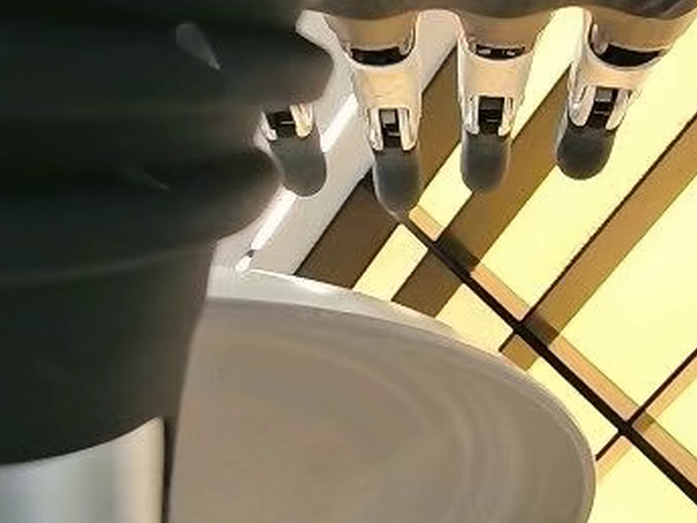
From where the picture was taken, pixel (398, 71) is about 16.0 cm away.
The photo places pixel (266, 181) at a depth of 6.9 cm.
The nearer to the camera, of pixel (116, 471) and pixel (392, 153), is pixel (116, 471).
Depth-wise, pixel (179, 481) exceeds pixel (15, 345) by 9.3 cm.
Pixel (179, 481) and pixel (116, 471) sit about 8.9 cm from each other.
